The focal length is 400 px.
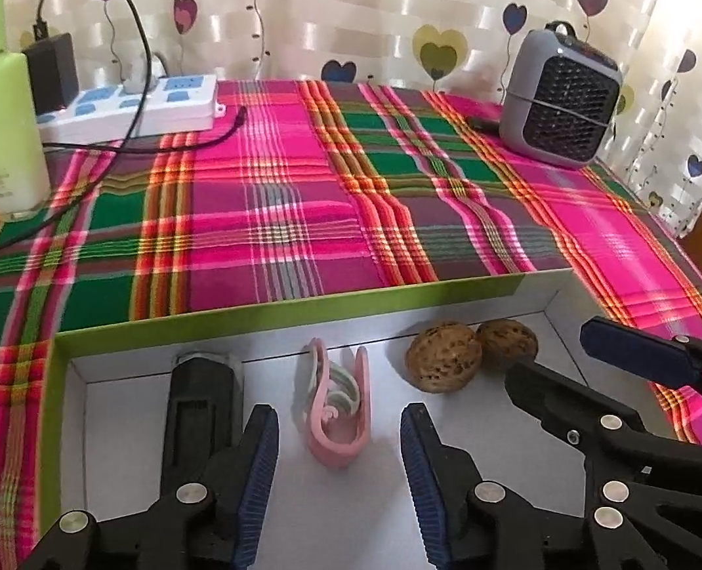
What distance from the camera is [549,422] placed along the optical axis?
11.3 cm

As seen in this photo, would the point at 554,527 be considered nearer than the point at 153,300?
Yes

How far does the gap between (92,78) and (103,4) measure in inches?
3.64

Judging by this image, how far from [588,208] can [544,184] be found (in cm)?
4.8

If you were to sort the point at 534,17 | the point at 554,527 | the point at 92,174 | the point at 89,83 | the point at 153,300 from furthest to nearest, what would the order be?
the point at 534,17
the point at 89,83
the point at 92,174
the point at 153,300
the point at 554,527

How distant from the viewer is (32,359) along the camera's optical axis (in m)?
0.141

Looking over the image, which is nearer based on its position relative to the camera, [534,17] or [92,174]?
[92,174]

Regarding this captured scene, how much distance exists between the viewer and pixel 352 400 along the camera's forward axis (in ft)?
0.468

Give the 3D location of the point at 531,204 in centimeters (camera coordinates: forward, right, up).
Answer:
(29.7, 14.4, 6.6)

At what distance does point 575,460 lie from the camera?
153 mm

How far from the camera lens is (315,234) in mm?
225

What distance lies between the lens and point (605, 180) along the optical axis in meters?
0.383

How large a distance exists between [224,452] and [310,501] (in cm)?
5.3

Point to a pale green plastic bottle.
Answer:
[1, 129]

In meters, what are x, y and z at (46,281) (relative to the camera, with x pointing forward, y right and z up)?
(0.171, -0.162, 0.005)

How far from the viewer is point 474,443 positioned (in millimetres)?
153

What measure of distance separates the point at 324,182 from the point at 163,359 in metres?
0.165

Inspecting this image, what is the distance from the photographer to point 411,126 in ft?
1.162
